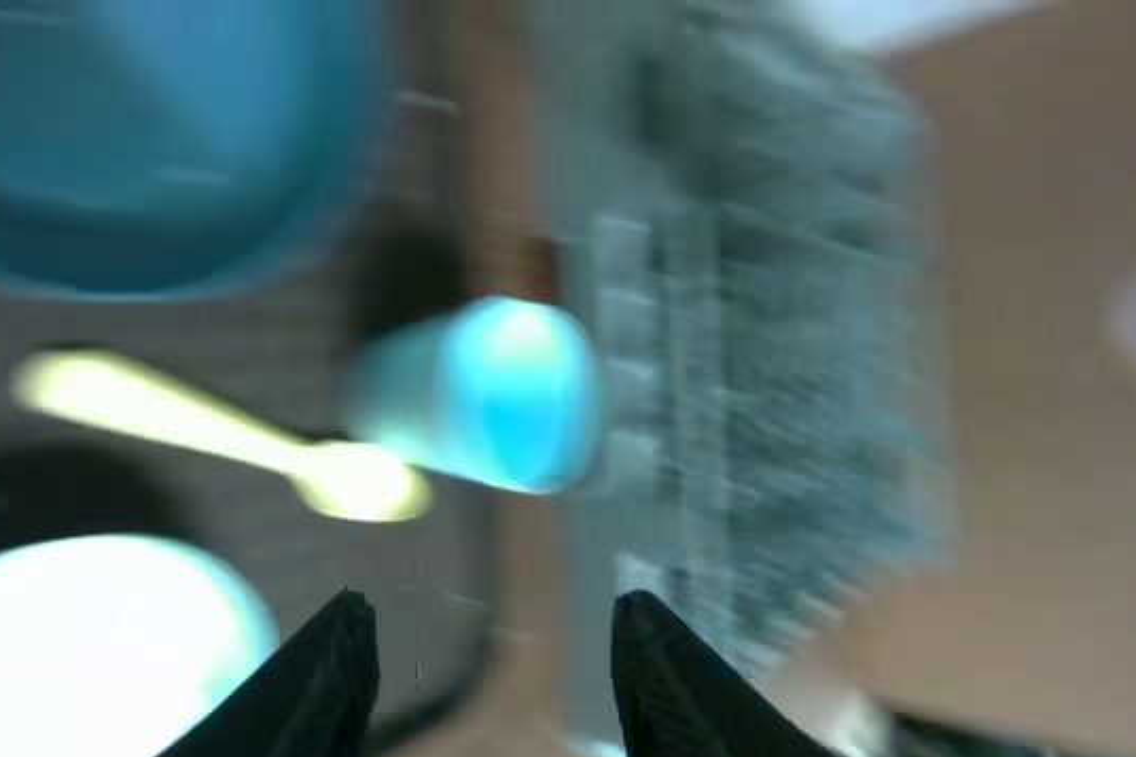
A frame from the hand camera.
Depth reading at the light-blue cup?
a. 46 centimeters
b. 22 centimeters
c. 15 centimeters
d. 32 centimeters
Answer: d. 32 centimeters
Measure the width of the light-blue cup from the image.
a. 4 centimeters
b. 7 centimeters
Answer: b. 7 centimeters
